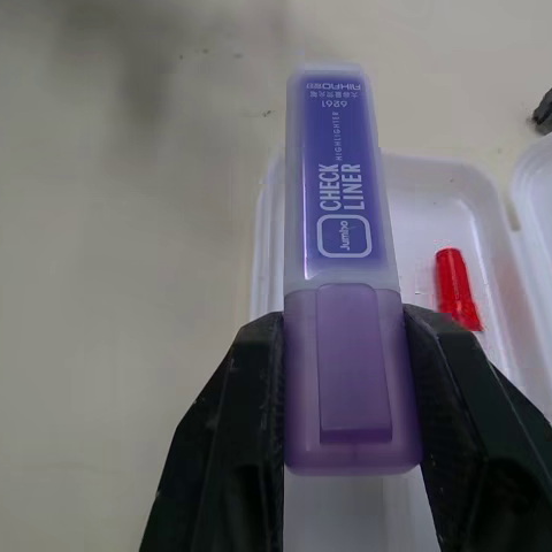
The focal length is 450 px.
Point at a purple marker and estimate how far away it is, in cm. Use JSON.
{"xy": [352, 416], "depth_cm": 7.9}
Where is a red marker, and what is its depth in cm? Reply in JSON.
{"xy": [457, 304], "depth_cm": 15.2}
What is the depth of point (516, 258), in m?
0.163
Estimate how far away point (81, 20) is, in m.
0.195
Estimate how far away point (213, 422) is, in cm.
6.5
